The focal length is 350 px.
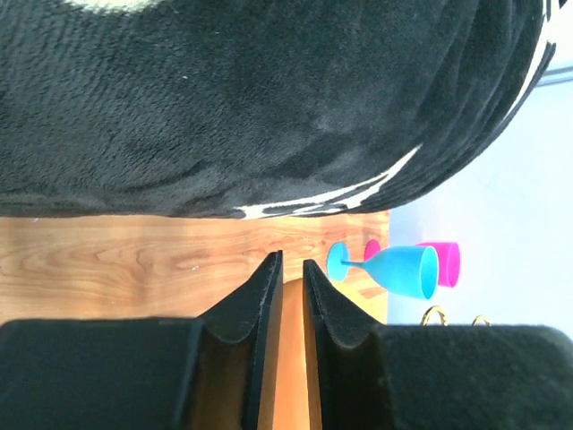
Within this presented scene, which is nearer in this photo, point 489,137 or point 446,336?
point 446,336

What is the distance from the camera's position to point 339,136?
0.589 ft

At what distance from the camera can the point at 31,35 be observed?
0.088m

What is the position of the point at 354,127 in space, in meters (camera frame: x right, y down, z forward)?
(0.032, -0.047, 0.180)

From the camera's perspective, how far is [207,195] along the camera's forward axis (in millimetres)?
194

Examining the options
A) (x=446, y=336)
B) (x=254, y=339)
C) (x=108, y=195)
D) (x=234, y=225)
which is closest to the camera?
(x=446, y=336)

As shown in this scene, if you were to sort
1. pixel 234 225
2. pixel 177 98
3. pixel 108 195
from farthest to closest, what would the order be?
pixel 234 225 > pixel 108 195 > pixel 177 98

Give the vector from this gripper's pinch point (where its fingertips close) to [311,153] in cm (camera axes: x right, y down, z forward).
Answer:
(1.1, -5.2, 3.3)

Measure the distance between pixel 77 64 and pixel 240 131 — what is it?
63 mm

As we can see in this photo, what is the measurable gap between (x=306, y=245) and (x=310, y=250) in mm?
14

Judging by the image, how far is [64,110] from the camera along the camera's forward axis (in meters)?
0.110

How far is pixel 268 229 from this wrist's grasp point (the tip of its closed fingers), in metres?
0.352

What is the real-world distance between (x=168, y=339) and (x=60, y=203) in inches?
6.67

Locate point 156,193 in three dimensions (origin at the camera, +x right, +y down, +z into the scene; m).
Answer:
(-0.068, -0.013, 0.175)

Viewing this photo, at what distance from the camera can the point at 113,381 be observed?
3.1cm

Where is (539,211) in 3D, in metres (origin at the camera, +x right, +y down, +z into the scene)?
(0.484, -0.012, 0.676)

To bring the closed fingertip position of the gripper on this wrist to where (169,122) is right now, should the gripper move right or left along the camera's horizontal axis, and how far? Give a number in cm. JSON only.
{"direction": "left", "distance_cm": 4.4}

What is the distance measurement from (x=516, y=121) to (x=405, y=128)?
642 mm

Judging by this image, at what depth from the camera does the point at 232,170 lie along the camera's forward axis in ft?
0.564

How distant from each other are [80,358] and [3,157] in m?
0.128

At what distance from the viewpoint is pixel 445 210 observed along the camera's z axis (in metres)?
0.789

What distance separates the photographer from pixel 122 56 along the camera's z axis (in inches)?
3.97

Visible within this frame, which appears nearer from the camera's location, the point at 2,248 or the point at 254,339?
the point at 254,339

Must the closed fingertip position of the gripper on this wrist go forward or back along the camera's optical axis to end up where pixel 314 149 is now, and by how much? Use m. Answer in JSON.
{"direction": "forward", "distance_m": 0.031}

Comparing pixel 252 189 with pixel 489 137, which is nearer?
pixel 252 189

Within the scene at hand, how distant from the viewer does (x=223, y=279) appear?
43.8cm

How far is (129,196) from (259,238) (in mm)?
316
